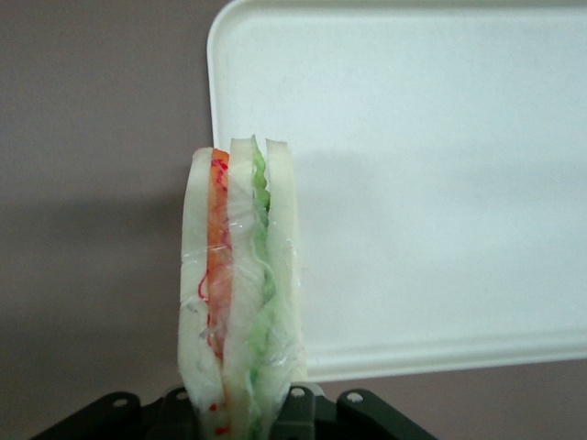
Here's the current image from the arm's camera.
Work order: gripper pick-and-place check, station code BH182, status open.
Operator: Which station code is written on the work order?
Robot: The station code on the work order is BH182.
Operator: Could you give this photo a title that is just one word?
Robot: Sandwich
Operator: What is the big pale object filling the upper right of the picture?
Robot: It is an empty white tray with rounded corners.
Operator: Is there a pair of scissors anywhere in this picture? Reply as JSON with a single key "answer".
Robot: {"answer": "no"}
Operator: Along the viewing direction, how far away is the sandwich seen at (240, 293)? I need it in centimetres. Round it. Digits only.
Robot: 13
